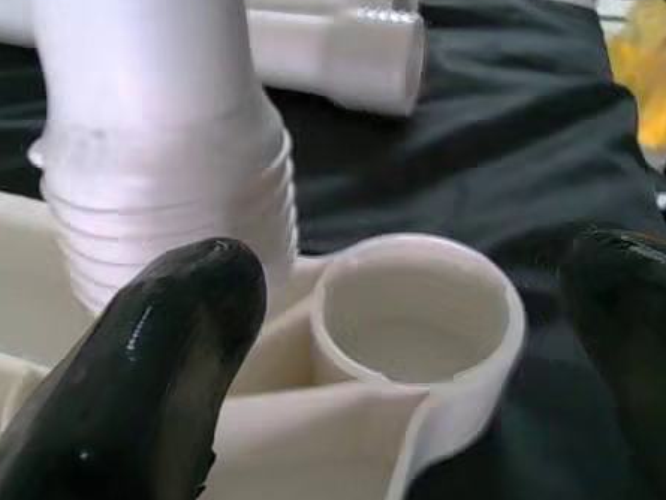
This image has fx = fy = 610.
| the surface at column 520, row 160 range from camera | 12.0 inches. |
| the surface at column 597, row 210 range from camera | 10.7 inches. |
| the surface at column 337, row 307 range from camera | 7.5 inches. |
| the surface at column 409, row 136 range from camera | 12.5 inches. |
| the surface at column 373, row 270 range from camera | 8.0 inches. |
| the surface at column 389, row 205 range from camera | 10.8 inches. |
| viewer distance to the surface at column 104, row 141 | 5.1 inches. |
